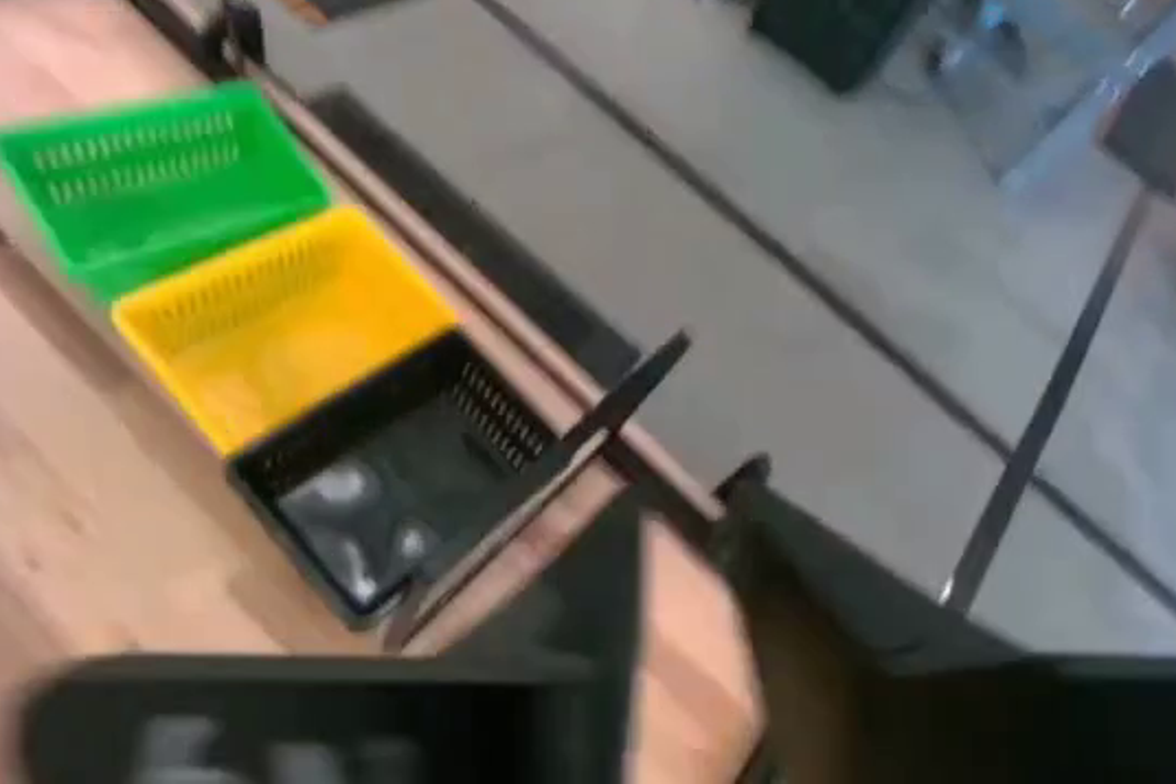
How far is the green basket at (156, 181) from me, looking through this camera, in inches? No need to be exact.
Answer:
19 inches
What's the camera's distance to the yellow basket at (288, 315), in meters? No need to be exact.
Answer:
0.48 meters
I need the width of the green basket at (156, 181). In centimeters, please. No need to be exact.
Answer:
17 centimeters
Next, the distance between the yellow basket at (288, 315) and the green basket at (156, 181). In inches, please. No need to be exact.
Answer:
5 inches
